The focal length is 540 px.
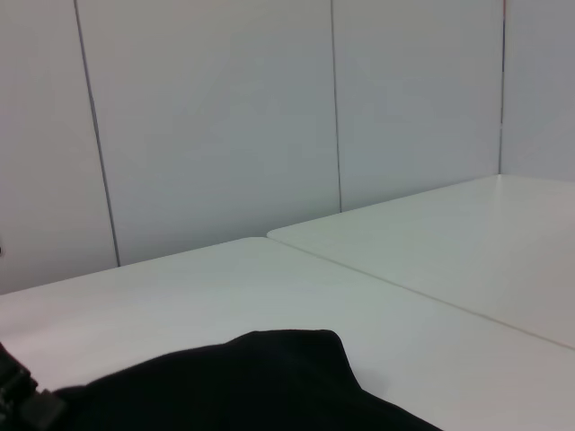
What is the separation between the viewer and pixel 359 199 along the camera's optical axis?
38.99 inches

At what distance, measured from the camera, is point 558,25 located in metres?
0.974

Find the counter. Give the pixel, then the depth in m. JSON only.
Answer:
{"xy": [404, 270], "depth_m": 0.649}

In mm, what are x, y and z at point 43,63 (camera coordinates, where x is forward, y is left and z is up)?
(706, 320, 198)

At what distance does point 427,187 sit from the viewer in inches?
41.80

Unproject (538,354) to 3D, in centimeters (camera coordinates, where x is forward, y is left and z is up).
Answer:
(43.9, -19.6, -11.0)

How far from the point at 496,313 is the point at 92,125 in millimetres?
562

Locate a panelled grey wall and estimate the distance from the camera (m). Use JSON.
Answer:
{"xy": [225, 126], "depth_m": 0.840}

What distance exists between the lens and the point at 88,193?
76.2 cm

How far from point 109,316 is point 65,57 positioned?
0.355 meters

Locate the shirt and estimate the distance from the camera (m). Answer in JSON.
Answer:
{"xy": [261, 378], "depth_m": 0.397}

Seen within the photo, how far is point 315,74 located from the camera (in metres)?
0.897

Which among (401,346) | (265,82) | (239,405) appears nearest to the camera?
(239,405)

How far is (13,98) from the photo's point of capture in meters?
0.697

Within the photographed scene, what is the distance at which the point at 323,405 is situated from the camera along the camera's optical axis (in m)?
0.364

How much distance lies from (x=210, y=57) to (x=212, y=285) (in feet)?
1.170

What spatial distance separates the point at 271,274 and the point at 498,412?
34.8 centimetres

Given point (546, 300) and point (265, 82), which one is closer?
point (546, 300)

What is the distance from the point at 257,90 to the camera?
853mm

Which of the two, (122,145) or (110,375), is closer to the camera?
(110,375)
